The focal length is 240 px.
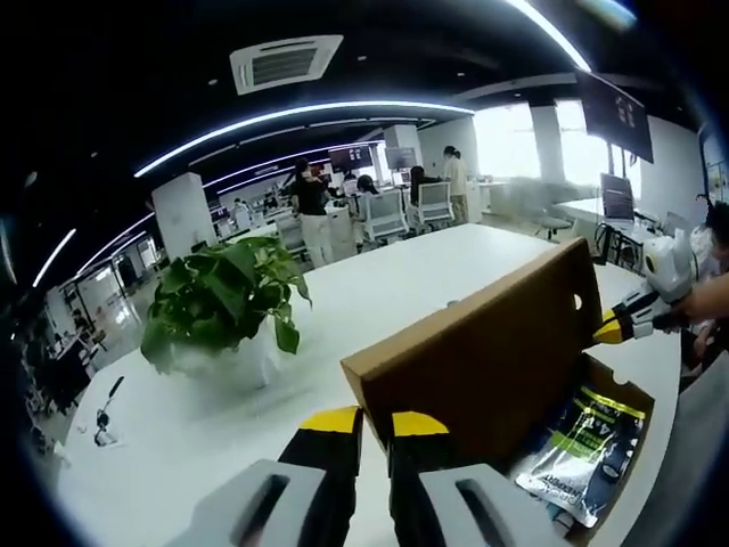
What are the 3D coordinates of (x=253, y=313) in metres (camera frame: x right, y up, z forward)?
(-0.201, -0.026, 0.357)

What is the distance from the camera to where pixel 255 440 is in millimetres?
315

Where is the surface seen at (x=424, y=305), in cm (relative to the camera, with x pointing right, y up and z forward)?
(12.0, -2.0, 59.2)

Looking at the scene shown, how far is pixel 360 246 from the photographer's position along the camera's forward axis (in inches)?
124.37

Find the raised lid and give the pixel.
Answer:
(478,353)

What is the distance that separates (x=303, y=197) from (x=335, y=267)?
6.107 feet

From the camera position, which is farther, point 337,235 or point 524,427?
point 337,235

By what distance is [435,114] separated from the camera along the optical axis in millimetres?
4331

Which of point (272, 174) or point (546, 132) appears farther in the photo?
point (272, 174)

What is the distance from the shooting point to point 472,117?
13.082 ft

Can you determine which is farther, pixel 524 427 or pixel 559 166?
pixel 559 166

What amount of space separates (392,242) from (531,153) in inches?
139.63

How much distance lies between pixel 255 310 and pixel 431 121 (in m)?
6.44

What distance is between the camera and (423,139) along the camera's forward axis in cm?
529.5

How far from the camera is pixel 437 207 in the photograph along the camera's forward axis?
287.8 centimetres

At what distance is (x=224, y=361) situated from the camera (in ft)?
1.15

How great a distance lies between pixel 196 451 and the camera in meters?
0.28

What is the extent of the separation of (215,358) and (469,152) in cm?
582.0
